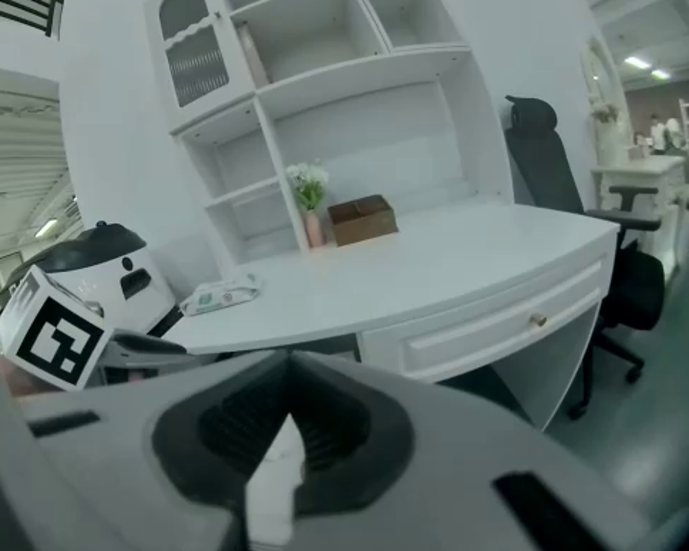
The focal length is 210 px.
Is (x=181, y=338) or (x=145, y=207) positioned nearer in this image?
(x=181, y=338)

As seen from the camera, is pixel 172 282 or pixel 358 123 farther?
pixel 172 282

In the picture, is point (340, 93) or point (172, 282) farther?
point (172, 282)

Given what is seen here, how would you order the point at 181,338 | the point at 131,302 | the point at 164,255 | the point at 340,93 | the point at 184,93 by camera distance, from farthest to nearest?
the point at 164,255
the point at 340,93
the point at 131,302
the point at 184,93
the point at 181,338

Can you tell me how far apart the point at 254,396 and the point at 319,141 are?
2.725 feet

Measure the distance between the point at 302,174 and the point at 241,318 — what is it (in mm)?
448

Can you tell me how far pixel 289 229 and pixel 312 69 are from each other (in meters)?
0.635

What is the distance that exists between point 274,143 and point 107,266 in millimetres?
659

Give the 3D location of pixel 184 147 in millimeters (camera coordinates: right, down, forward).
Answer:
(-466, -381, 457)

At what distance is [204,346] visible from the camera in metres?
0.295

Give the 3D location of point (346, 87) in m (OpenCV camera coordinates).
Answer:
(0.036, -0.615, 0.565)

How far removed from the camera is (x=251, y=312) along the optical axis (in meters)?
0.382

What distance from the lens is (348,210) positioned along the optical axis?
715 millimetres

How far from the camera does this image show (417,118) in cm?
70.5

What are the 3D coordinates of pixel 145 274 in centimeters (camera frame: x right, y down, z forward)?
(-72.6, 1.5, 59.1)

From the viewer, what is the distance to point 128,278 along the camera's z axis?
0.502 m

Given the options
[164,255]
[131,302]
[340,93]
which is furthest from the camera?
[164,255]

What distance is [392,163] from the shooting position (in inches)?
29.99

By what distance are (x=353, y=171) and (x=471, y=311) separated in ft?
2.130

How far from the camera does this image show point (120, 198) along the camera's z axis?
2.171 feet

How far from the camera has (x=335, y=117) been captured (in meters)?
0.674

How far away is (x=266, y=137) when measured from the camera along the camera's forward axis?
0.483 m

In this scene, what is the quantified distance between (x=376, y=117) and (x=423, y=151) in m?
0.224
